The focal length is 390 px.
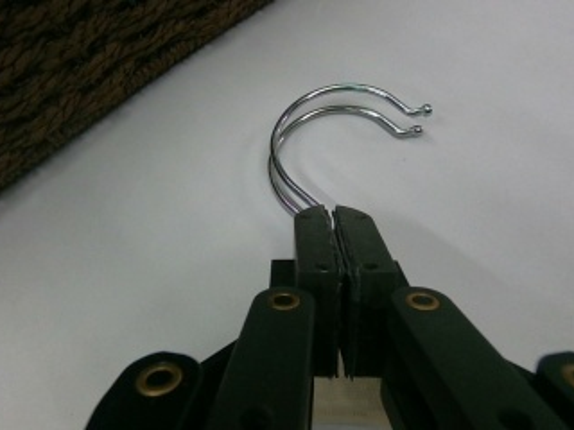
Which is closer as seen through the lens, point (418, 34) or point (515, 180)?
point (515, 180)

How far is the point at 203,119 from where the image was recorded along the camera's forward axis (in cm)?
14.7

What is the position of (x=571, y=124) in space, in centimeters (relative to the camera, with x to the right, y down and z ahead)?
(9.2, -2.9, 12.3)

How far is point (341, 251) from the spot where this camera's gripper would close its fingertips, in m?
0.027

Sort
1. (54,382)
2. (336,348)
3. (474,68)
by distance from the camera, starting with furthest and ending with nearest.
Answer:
1. (474,68)
2. (54,382)
3. (336,348)

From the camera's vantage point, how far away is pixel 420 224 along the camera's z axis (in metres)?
0.116

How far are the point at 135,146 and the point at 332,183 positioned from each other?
7.5 cm

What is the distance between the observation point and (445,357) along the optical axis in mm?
55

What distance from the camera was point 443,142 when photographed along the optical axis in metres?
0.127

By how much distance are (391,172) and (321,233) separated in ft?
0.158

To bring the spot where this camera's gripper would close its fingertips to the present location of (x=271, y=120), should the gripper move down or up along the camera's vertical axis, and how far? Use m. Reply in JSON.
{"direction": "up", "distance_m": 0.043}

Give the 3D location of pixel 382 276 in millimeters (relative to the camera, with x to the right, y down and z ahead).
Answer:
(18, 12, 74)

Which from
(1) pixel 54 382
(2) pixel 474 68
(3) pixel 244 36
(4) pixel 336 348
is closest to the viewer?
(4) pixel 336 348

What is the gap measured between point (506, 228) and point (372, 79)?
7.1cm

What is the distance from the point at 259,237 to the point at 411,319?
0.218ft

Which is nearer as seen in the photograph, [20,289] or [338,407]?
[338,407]

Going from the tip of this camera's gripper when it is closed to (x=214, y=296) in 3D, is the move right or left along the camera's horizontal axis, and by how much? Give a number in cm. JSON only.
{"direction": "left", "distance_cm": 3.3}

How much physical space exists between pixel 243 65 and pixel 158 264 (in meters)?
0.086

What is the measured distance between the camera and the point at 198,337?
11.1 cm

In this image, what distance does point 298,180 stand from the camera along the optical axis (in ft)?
0.423

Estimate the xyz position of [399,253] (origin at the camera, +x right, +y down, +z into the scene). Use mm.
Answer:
(33, 11, 113)

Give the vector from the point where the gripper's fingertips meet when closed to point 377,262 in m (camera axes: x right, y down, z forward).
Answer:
(0.006, 0.001, -0.036)

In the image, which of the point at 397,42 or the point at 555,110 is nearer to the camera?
the point at 555,110

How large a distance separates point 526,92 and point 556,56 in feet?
0.068

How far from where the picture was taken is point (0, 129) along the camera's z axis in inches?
4.79

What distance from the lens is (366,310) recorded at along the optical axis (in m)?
0.074

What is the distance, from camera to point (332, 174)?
128 millimetres
